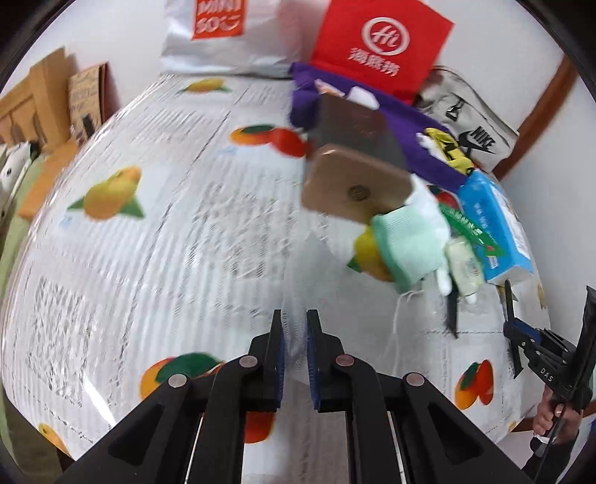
The brown-ended black box at (354, 159) vs the mint cloth at (409, 245), which is nearer the lens?
Answer:
brown-ended black box
How much more remote from the camera is the spot at pixel (422, 276) than the spot at pixel (305, 401)? Answer in mm. Just the number.
Answer:
56
What's the camera's distance to the spot at pixel (293, 331)? Answer in mm. Just the number.
Answer:
136
